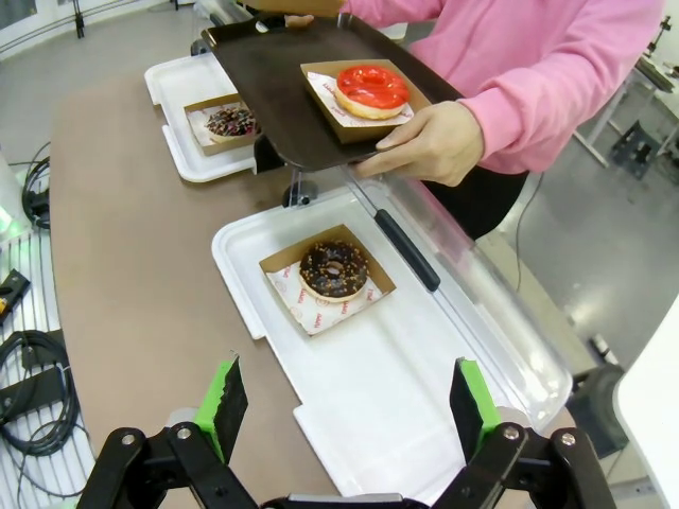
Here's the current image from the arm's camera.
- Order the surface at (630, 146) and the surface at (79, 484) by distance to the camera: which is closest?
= surface at (79, 484)
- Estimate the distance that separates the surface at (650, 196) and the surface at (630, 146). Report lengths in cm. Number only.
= 46.6
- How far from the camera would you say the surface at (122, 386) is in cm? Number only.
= 41.7
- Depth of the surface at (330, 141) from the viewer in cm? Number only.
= 42.3
